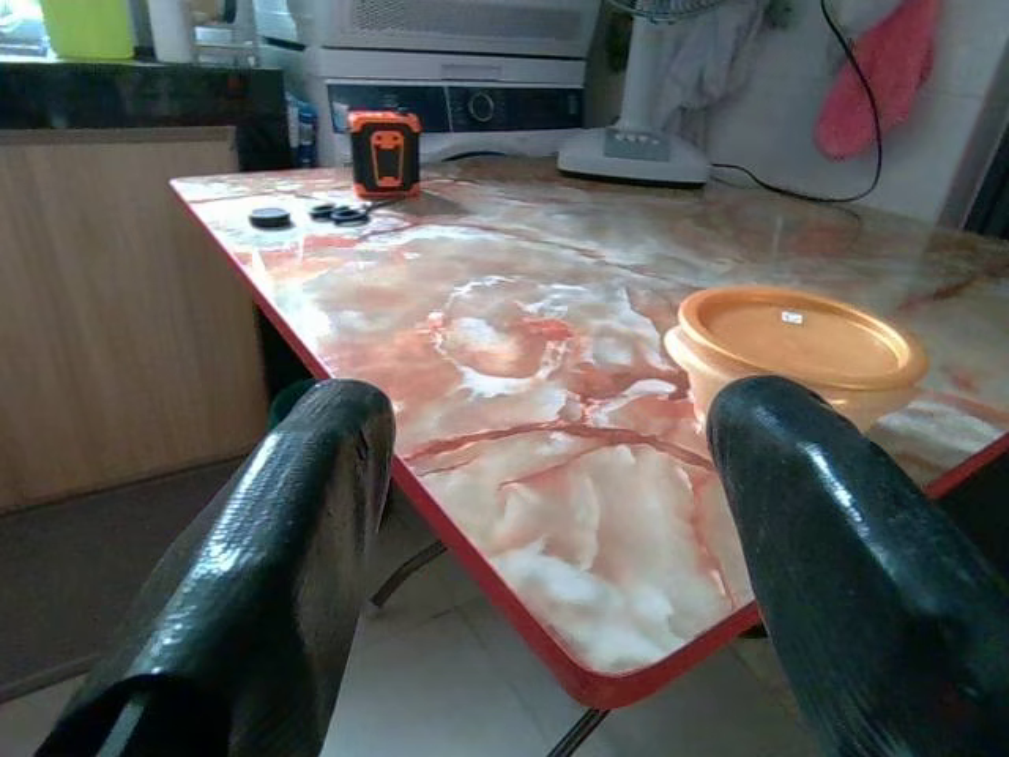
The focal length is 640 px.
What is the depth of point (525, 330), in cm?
45.0
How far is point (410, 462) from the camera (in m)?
0.312
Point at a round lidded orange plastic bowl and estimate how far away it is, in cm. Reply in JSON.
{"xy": [803, 349], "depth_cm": 34.6}
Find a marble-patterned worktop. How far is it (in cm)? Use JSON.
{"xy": [522, 314], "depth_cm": 47.5}
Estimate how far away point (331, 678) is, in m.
0.074
